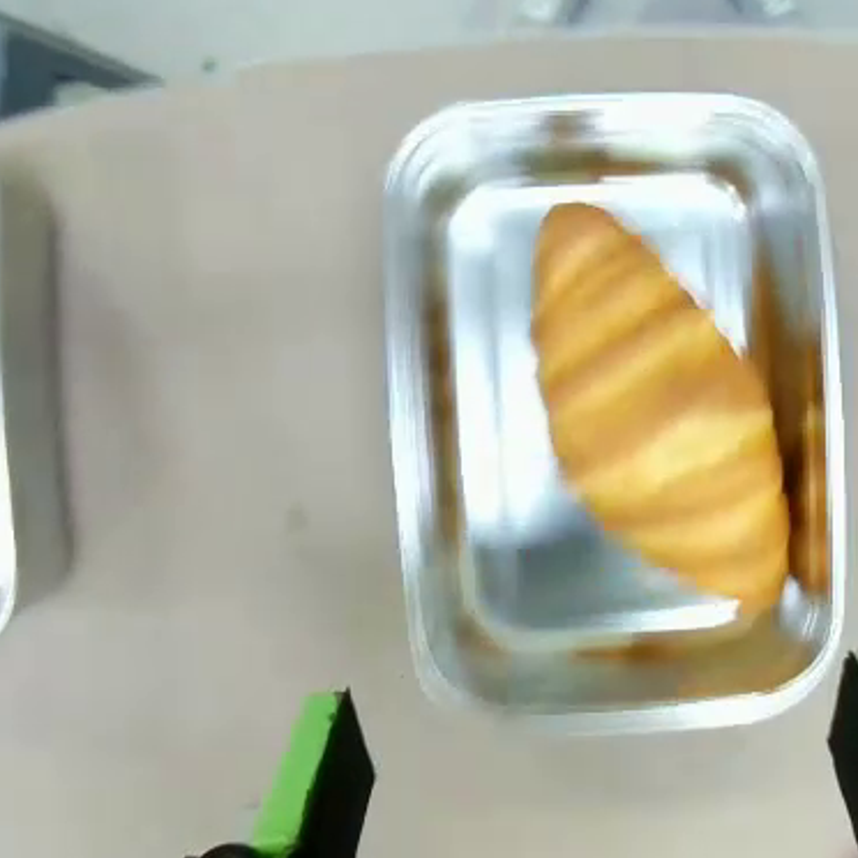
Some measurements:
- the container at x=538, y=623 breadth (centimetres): 13.0
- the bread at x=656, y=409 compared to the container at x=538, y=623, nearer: bread
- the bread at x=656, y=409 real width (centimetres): 6.6
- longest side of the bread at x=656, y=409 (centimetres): 11.7
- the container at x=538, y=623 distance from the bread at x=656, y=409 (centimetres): 9.3
